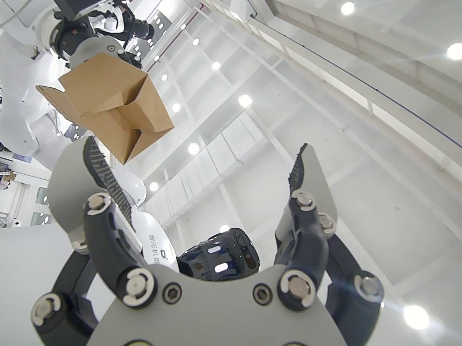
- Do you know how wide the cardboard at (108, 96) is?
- 8.6 centimetres
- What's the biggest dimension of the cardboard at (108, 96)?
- 13.6 centimetres
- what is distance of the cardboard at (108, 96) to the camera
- 21.2 centimetres
